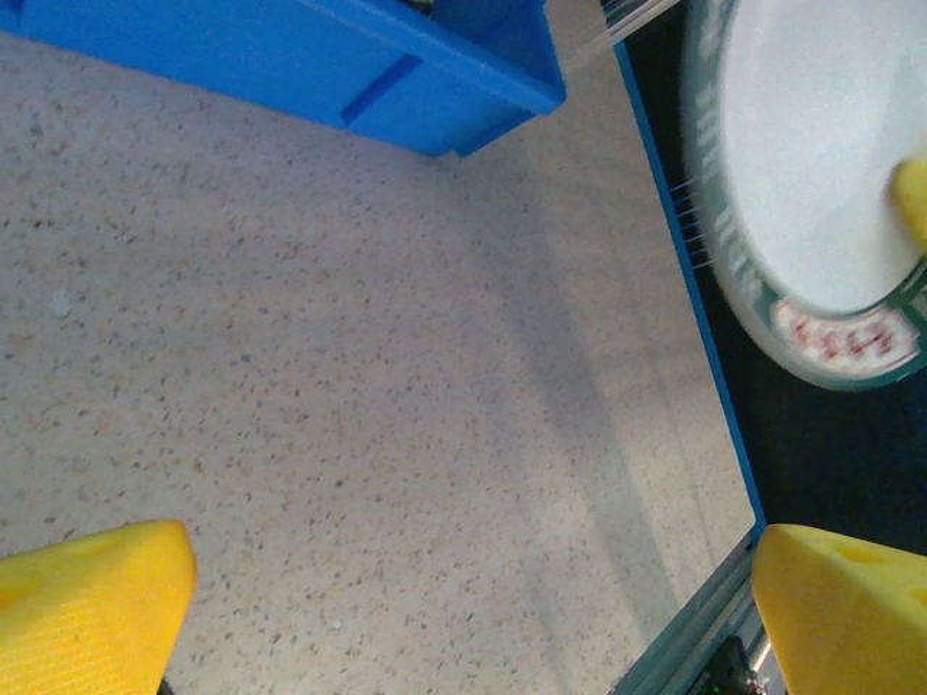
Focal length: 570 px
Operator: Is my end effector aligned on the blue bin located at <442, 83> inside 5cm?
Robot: nope
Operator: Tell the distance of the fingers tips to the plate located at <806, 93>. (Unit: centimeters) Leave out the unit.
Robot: 18.4
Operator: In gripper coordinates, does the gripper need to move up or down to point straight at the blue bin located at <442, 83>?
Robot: up
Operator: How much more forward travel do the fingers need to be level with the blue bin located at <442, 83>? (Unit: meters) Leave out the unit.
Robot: 0.257
